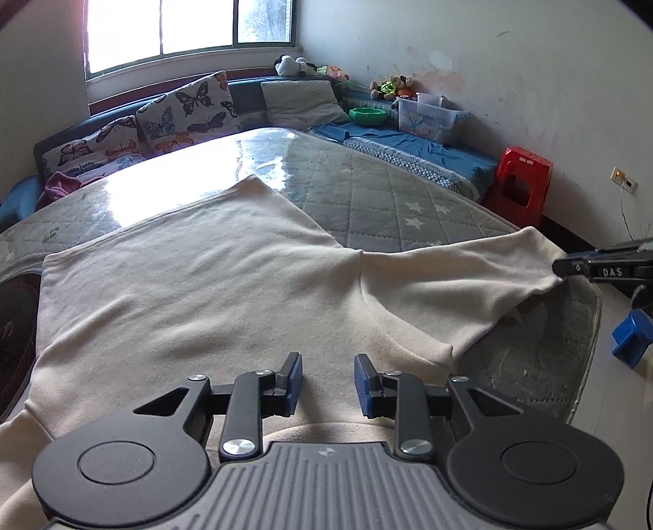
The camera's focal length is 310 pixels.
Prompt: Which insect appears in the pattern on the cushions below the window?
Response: Butterflies

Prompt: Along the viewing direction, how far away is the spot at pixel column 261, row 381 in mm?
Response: roughly 99 millimetres

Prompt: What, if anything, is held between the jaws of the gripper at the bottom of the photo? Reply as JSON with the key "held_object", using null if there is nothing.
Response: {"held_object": null}

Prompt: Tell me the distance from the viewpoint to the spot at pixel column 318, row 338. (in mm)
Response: roughly 186 millimetres

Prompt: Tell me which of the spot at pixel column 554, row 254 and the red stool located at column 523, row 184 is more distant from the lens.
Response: the red stool located at column 523, row 184

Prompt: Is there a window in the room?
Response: Yes, there is

